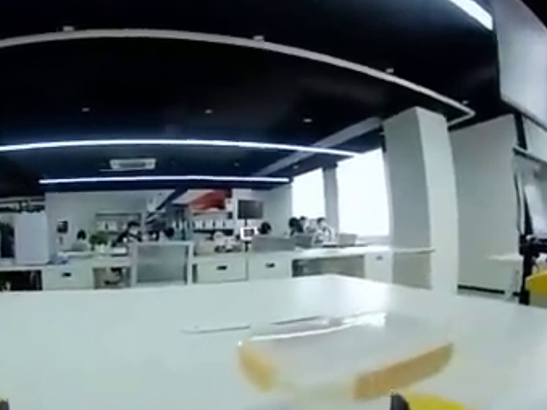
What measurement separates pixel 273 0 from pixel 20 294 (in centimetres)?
272.1

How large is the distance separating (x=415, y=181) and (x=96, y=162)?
4928mm

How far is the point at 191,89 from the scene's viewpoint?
12.621 feet

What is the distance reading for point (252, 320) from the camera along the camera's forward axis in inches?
26.62

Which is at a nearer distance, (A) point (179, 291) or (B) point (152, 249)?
(A) point (179, 291)

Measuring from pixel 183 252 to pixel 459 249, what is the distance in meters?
4.87

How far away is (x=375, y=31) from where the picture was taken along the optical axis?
9.668 feet

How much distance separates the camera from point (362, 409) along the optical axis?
290mm

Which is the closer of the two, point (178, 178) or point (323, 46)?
point (323, 46)

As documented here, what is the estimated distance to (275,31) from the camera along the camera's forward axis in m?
2.93

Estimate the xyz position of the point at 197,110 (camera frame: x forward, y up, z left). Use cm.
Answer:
(445.4, 130.3, 98.5)

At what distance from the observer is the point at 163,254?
229.2cm

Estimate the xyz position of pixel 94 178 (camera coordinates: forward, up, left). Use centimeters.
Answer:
(503.4, 49.8, 290.1)

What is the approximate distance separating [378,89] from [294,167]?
2636 millimetres

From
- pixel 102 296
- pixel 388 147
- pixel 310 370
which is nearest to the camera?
pixel 310 370

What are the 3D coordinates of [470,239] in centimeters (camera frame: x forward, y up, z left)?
(502.6, -45.5, -336.6)

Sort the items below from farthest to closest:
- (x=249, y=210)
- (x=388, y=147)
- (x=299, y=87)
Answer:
(x=249, y=210) → (x=388, y=147) → (x=299, y=87)

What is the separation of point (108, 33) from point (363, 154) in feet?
17.74

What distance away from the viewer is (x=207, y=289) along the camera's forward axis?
1.08m

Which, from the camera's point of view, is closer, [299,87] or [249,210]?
[299,87]

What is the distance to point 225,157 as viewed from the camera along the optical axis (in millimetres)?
6157

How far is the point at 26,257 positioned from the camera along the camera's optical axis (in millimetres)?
1998

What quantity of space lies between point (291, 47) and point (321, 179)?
3.92m
